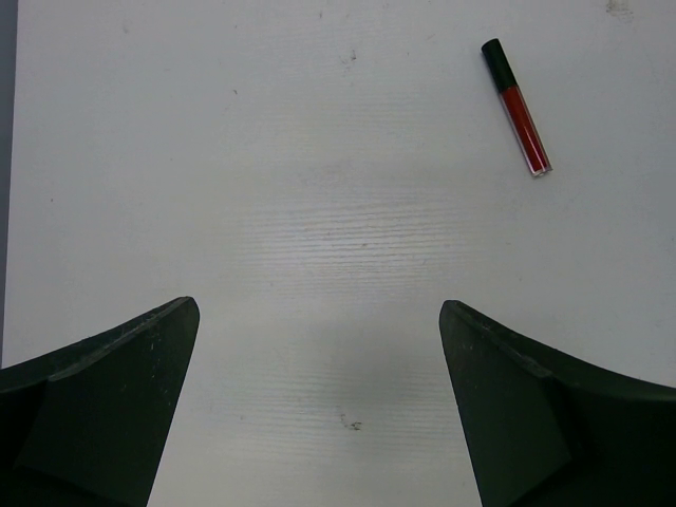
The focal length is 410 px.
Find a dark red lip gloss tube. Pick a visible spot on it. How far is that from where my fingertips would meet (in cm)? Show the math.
Where the fingertips would meet: pixel (318, 307), depth ≈ 14.9 cm
Dark red lip gloss tube: pixel (499, 66), depth ≈ 29.0 cm
Forward = object depth - fingertip depth = 29.0 - 14.9 = 14.1 cm
Right of the fingertips ≈ 12.2 cm
Down from the fingertips ≈ -15.5 cm
Total distance = √(forward² + right² + down²) = √(14.1² + 12.2² + (-15.5)²) = 24.2 cm
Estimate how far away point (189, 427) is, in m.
0.31
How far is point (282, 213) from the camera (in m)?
0.31
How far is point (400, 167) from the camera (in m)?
0.30
